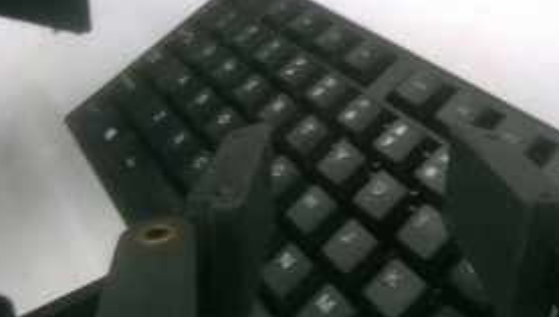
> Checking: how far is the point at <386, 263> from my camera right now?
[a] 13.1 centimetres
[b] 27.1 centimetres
a
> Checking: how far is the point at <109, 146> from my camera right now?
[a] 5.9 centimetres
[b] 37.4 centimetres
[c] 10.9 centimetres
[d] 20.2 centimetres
d
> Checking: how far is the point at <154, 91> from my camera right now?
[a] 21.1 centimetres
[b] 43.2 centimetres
a
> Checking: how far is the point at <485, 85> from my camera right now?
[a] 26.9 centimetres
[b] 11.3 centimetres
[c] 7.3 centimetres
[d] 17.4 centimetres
d
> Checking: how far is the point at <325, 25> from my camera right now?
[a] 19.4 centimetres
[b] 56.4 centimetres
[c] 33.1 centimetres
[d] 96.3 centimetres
a
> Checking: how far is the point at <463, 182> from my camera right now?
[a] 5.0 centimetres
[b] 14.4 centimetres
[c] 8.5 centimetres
c
